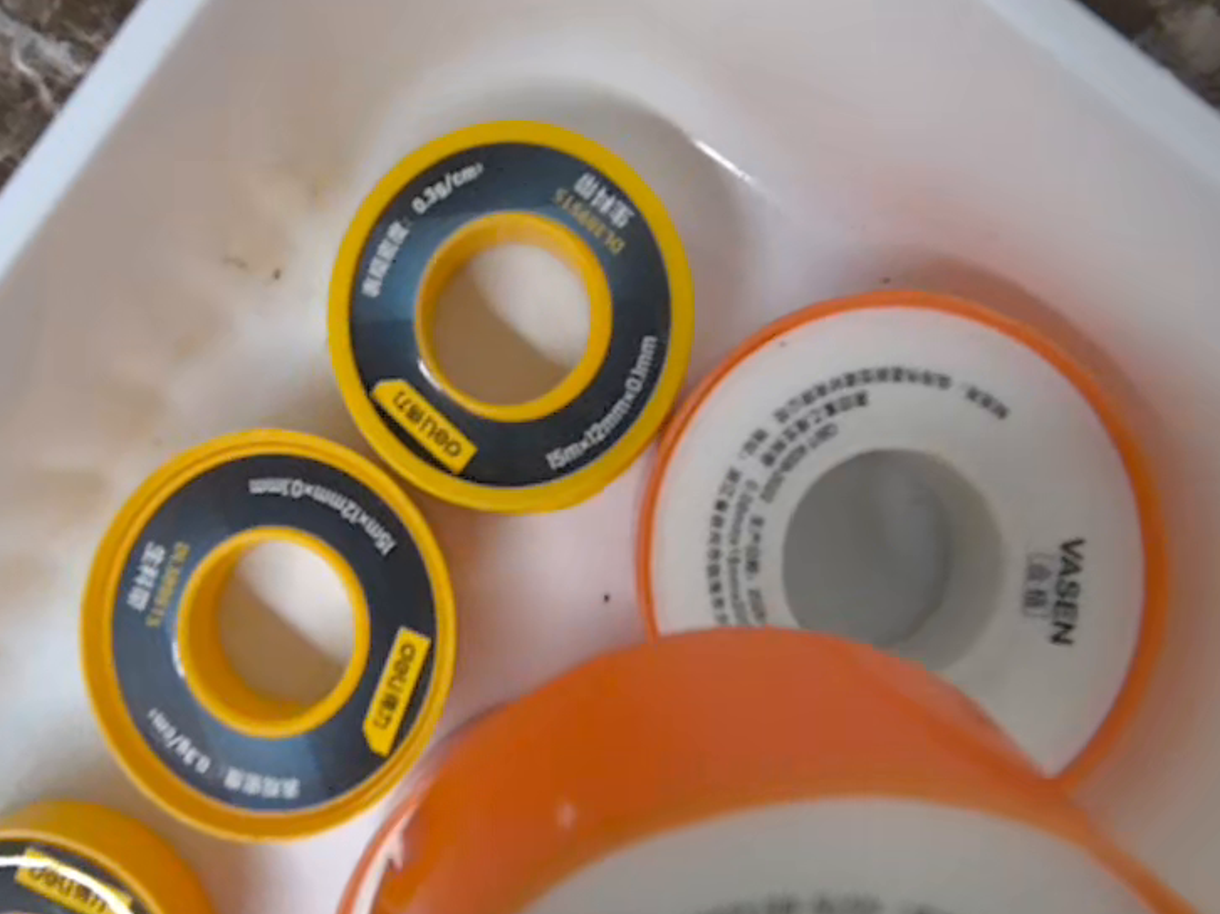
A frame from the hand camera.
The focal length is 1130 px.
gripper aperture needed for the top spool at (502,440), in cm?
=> about 5.3 centimetres
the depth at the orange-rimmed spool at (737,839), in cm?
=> about 7.6 centimetres
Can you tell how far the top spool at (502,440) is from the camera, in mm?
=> about 166 millimetres
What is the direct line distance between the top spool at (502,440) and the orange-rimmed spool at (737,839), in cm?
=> about 9.4 centimetres
